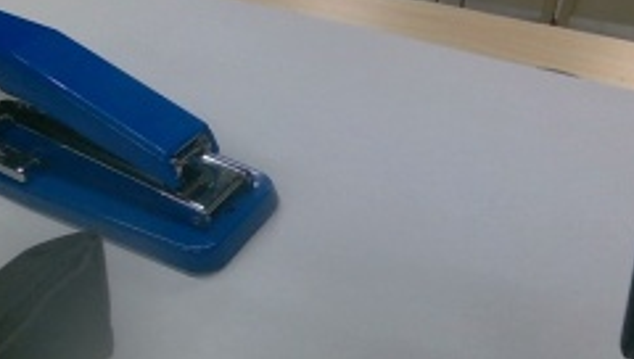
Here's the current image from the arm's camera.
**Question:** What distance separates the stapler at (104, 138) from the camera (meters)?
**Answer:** Approximately 0.198 m.

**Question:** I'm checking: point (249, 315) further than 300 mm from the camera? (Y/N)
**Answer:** N

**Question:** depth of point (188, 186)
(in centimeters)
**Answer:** Its depth is about 20.0 cm.

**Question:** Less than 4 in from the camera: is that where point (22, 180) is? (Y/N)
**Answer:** N

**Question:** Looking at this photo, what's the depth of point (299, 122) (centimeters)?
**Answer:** Roughly 26.3 cm.

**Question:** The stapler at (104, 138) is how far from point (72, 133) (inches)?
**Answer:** The distance is about 1.0 in.

